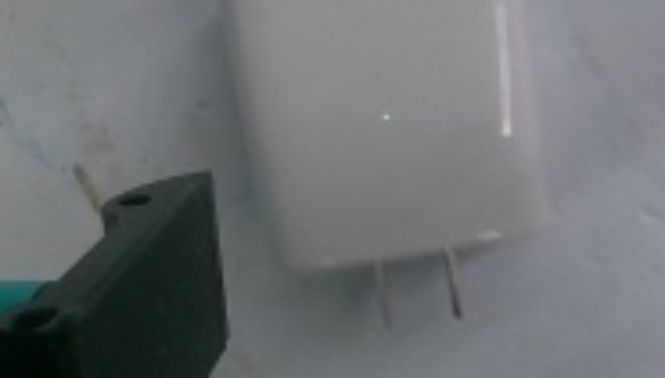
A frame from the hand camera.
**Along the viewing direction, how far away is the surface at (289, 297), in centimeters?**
~15.5 cm.

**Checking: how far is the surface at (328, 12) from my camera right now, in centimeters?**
~12.2 cm.

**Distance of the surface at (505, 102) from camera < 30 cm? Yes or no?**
Yes.

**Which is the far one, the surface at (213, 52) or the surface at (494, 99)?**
The surface at (213, 52).

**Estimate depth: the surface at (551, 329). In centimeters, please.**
~15.1 cm.

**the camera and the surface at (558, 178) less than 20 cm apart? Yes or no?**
Yes.

